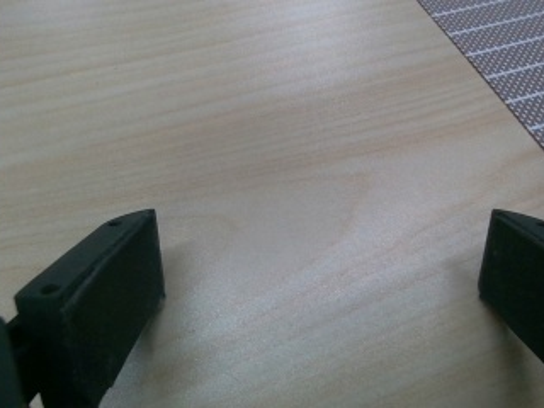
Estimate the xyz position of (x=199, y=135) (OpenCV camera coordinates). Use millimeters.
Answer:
(-24, -23, 124)

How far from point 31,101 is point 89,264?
3.92 inches

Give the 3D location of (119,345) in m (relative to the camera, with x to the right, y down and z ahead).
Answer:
(-0.029, 0.027, 0.071)

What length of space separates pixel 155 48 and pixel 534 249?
14.1 cm

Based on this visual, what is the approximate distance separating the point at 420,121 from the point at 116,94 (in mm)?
108

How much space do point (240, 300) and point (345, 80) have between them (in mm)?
87

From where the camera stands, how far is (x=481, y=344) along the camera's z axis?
0.298 feet

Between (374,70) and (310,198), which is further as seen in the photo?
(374,70)

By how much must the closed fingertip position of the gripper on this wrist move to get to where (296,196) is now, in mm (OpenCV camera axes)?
(-6, -9, 0)

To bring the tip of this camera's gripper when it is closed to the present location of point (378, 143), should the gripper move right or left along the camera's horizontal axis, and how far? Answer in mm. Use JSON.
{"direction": "right", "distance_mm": 21}

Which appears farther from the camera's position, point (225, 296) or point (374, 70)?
point (374, 70)

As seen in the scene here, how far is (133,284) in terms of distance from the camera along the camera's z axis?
0.250ft

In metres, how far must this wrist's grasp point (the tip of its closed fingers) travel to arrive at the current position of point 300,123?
0.037

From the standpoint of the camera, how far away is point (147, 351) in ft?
0.305

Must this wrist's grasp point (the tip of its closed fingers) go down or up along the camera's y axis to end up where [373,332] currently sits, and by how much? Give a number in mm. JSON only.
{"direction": "down", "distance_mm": 26}

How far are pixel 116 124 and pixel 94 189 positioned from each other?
26mm

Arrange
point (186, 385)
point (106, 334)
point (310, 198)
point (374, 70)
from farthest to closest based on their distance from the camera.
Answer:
point (374, 70) → point (310, 198) → point (186, 385) → point (106, 334)

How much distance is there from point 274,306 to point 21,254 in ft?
0.242

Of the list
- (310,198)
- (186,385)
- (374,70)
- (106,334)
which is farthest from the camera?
(374,70)

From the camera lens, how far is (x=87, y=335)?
62 millimetres

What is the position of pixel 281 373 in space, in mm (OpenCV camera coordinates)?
(2, 41, 89)

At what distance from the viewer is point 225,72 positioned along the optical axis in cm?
13.8

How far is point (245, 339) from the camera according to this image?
0.093 metres

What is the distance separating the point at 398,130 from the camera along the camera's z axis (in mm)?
123

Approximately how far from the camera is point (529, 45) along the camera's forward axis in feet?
0.463

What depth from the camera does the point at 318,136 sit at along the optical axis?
12.3cm
